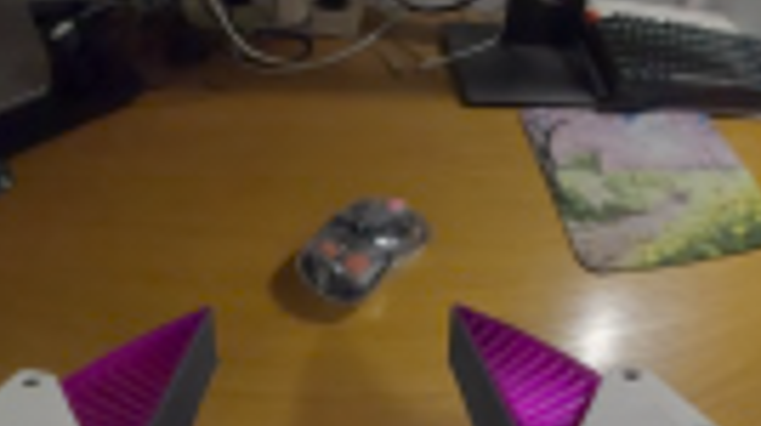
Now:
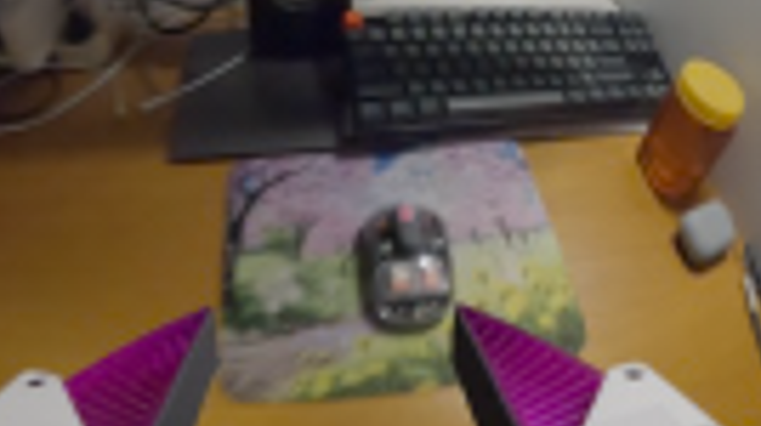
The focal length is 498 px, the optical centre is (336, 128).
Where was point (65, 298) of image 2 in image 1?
[401, 201]
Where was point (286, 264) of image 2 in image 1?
[594, 176]
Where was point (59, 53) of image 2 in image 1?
[314, 18]
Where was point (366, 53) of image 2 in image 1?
[611, 37]
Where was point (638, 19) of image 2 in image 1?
out of view
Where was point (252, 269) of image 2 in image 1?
[571, 179]
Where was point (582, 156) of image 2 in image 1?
[743, 129]
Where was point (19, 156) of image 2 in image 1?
[294, 91]
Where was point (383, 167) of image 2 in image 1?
[630, 121]
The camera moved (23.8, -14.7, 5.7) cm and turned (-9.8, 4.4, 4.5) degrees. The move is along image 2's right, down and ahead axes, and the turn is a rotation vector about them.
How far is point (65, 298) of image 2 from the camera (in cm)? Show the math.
Same point in image 1: (401, 201)
Lens distortion: too large to triangulate
Estimated depth: about 33.6 cm
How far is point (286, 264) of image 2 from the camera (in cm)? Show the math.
Same point in image 1: (594, 176)
Lens distortion: too large to triangulate
Estimated depth: about 36.5 cm
